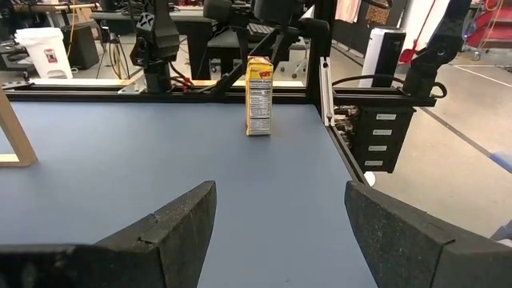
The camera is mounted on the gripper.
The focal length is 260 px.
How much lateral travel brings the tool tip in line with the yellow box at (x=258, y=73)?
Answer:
1.1 centimeters to the left.
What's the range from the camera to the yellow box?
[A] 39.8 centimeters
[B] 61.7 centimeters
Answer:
A
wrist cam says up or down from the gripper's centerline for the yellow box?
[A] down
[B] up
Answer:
B
